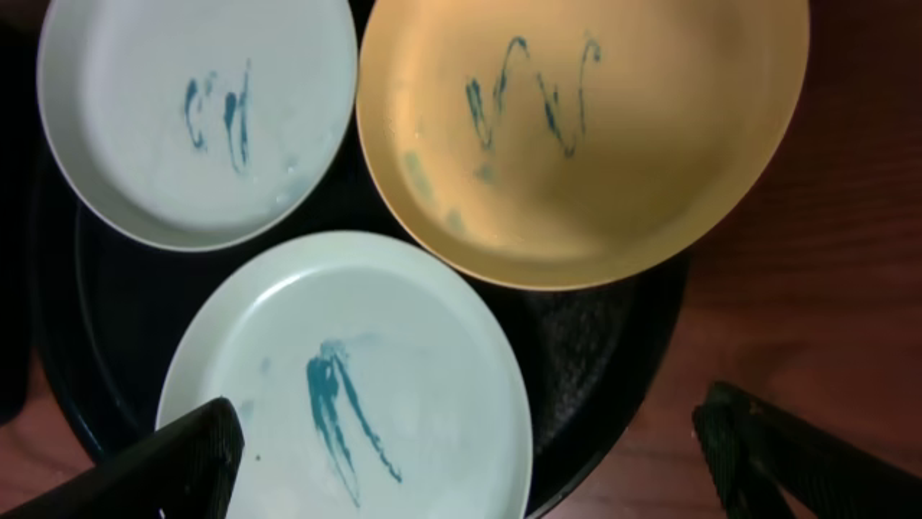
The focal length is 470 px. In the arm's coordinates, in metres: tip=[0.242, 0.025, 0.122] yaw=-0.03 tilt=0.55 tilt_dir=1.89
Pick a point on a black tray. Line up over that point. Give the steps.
Black tray: pixel (120, 293)
Spot straight below the gripper: (510, 360)
Offset right in the image ≈ -0.234 m
Offset up in the image ≈ 0.027 m
Image right, in the arm's axes = (cos(yaw), sin(yaw)) = (cos(-0.03), sin(-0.03)) = (1.000, -0.030)
Image up, in the arm's axes = (-sin(yaw), cos(yaw)) = (0.030, 1.000)
Move = offset right × image right + offset up × image up = -0.234 × (1.000, -0.030) + 0.027 × (0.030, 1.000) = (-0.233, 0.034) m
New position = tip + move = (0.242, 0.025) + (-0.233, 0.034) = (0.009, 0.059) m
Distance to move = √((-0.233)² + 0.034²) = 0.235 m
Lined up to begin with (within 0.02 m)? 0.235 ≥ 0.02, so no
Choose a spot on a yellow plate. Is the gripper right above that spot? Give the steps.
Yellow plate: pixel (574, 121)
Spot straight below the gripper: (510, 360)
Offset right in the image ≈ 0.029 m
Offset up in the image ≈ 0.108 m
Image right, in the arm's axes = (cos(yaw), sin(yaw)) = (cos(-0.03), sin(-0.03)) = (1.000, -0.030)
Image up, in the arm's axes = (-sin(yaw), cos(yaw)) = (0.030, 1.000)
Move = offset right × image right + offset up × image up = 0.029 × (1.000, -0.030) + 0.108 × (0.030, 1.000) = (0.032, 0.107) m
New position = tip + move = (0.242, 0.025) + (0.032, 0.107) = (0.274, 0.132) m
Distance to move = √(0.032² + 0.107²) = 0.112 m
Lined up (within 0.02 m)? 0.112 ≥ 0.02, so no
